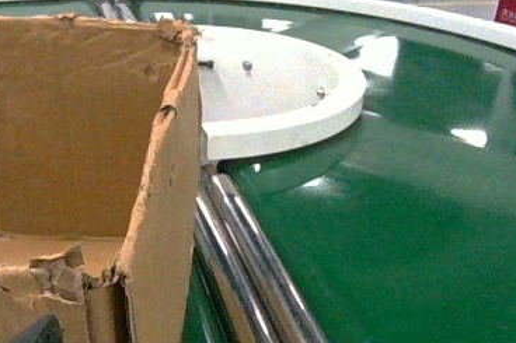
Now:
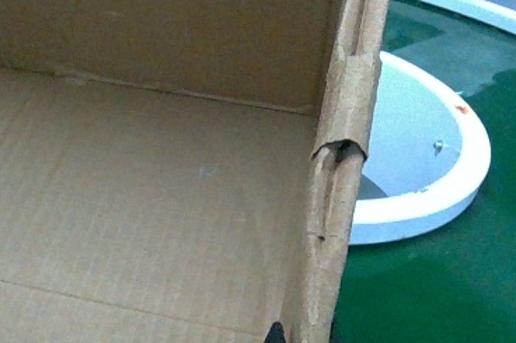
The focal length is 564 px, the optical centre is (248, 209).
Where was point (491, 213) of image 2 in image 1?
[380, 123]
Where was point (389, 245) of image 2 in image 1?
[295, 152]
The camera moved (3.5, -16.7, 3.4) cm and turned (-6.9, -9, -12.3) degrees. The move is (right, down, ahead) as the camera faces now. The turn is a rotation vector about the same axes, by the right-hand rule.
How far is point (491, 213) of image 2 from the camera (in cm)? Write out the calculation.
Same point in image 1: (380, 123)
Lens distortion: small
Corrected for the turn = (380, 123) rotated by (6.9, 9, 12.3) degrees = (506, 88)
Disparity in y = 88 - 213 = -125 px
Pixels from centre = 88 - 209 = -121 px
Depth = (focal length · move down - pixels from centre · move ahead) / disparity = (564 · (-16.7) - (-121) · 3.4) / (-125) = (-9418.8 - (-411.4)) / (-125) = -9007.4 / (-125) = 72.1 cm
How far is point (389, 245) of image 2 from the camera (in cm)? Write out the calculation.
Same point in image 1: (295, 152)
Lens distortion: small
Corrected for the turn = (295, 152) rotated by (6.9, 9, 12.3) degrees = (407, 102)
Disparity in y = 102 - 245 = -143 px
Pixels from centre = 102 - 209 = -107 px
Depth = (focal length · move down - pixels from centre · move ahead) / disparity = (564 · (-16.7) - (-107) · 3.4) / (-143) = (-9418.8 - (-363.8)) / (-143) = -9055 / (-143) = 63.3 cm
